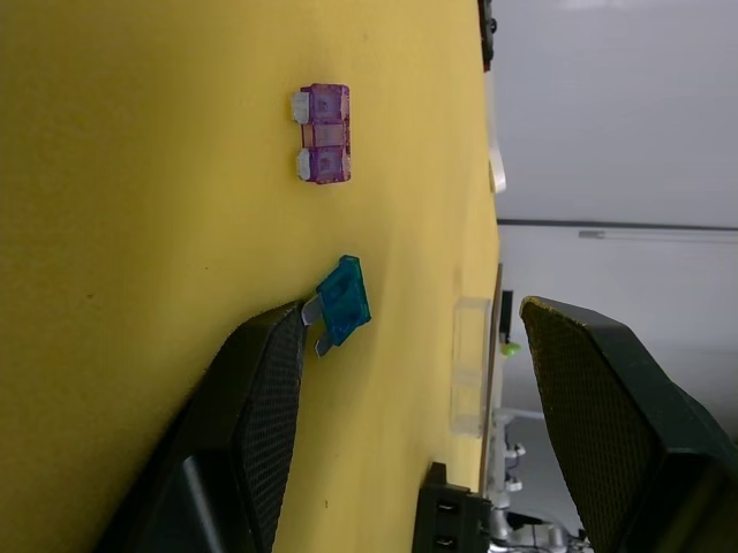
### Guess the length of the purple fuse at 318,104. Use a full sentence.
The actual length of the purple fuse at 318,104 is close to 2.0 centimetres.

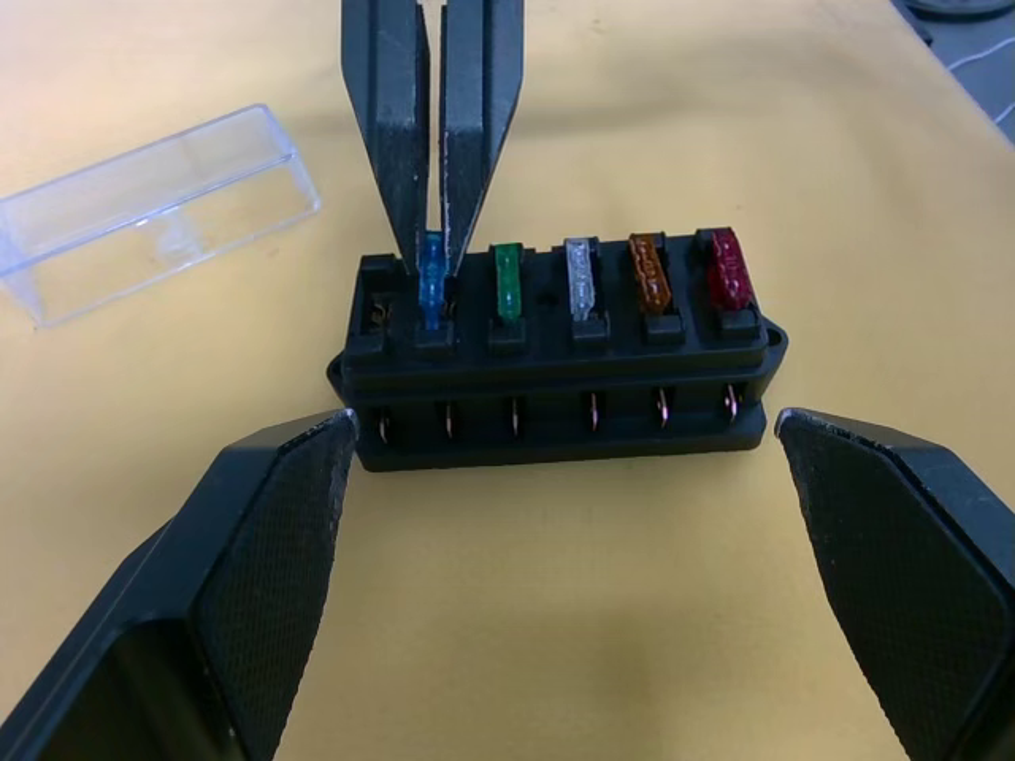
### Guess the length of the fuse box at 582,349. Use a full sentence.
The actual length of the fuse box at 582,349 is close to 10.6 centimetres.

